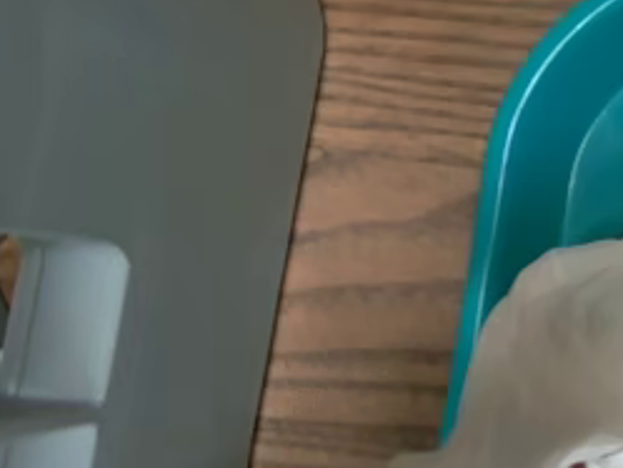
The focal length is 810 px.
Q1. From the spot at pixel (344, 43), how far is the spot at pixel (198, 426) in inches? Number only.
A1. 3.8

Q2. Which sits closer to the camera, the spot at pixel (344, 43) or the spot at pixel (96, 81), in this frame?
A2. spot at pixel (96, 81)

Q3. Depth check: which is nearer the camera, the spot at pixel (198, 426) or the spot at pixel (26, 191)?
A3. spot at pixel (26, 191)

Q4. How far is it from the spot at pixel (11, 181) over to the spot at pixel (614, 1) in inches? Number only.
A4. 4.5

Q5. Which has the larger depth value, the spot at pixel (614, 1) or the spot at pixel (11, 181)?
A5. spot at pixel (614, 1)

